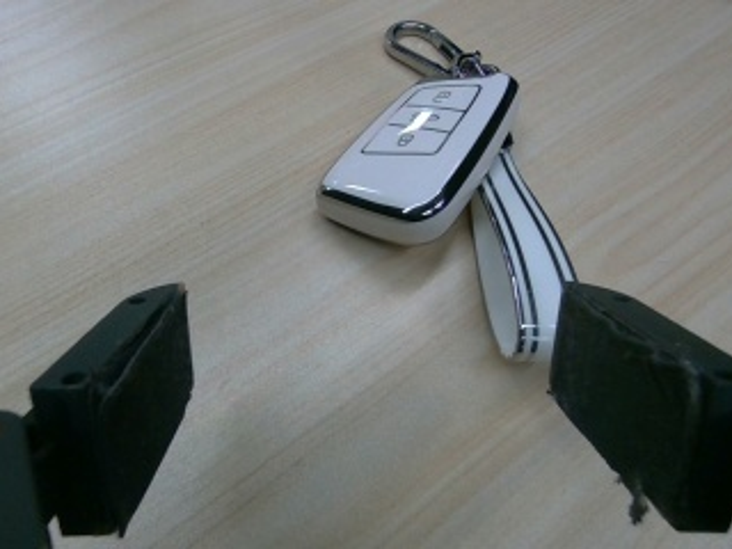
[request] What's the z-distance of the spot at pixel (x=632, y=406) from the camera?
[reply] 0.076 metres
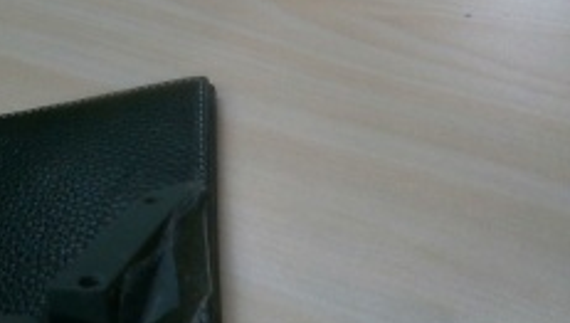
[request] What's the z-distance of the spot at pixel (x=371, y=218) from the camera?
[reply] 0.160 metres
